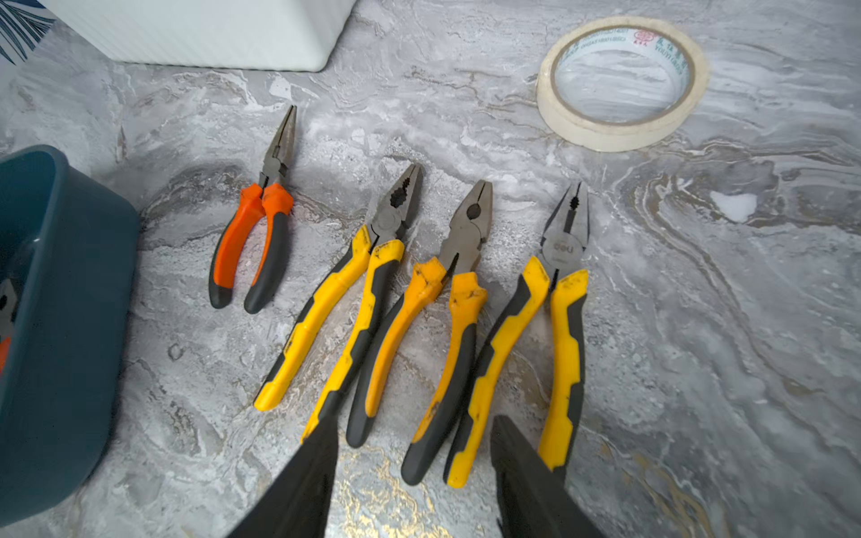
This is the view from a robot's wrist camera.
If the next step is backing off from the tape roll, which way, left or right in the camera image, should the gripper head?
left

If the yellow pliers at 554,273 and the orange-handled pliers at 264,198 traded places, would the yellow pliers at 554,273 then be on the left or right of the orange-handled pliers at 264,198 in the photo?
left

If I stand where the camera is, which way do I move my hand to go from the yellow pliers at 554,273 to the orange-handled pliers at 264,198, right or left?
left

